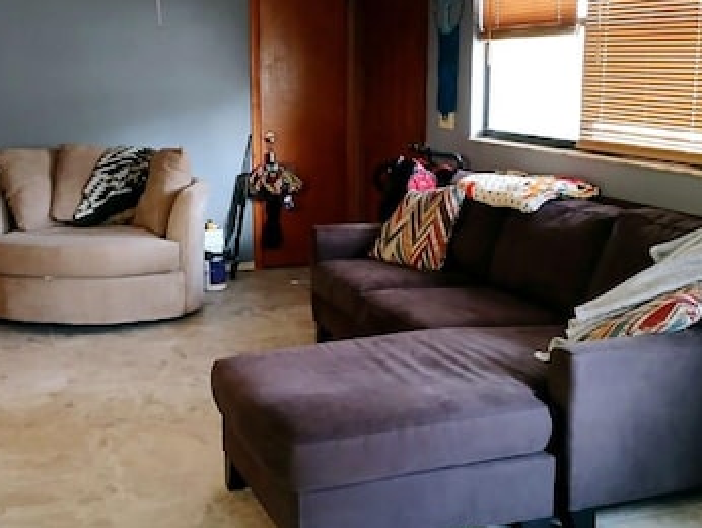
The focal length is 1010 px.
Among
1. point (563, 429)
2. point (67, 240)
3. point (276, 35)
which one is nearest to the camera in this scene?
point (563, 429)

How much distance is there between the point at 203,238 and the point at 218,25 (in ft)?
5.09

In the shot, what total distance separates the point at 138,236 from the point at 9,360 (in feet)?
3.32

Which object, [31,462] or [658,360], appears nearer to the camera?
[658,360]

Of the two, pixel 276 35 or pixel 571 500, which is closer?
pixel 571 500

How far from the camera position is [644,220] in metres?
3.63

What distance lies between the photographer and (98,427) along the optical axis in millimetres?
3787

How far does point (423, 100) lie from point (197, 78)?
4.85 feet

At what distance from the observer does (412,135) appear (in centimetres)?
590

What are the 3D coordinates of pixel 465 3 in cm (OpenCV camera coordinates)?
(58, -133, 520)

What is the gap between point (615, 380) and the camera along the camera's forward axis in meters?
2.88

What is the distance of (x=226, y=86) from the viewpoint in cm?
635

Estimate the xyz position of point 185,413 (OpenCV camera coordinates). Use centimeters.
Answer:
(-65, 59, 396)

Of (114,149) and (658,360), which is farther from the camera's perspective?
(114,149)

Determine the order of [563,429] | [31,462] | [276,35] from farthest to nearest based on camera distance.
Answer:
[276,35], [31,462], [563,429]

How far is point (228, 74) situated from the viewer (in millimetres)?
6336

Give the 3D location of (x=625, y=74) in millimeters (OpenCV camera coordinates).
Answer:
(1098, -763, 4139)

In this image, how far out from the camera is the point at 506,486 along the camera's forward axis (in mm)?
2806

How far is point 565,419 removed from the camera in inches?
112

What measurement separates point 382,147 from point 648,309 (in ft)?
11.3

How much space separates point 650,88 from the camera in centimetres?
401

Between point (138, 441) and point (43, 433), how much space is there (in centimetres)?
38

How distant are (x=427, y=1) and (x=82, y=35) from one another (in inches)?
82.0
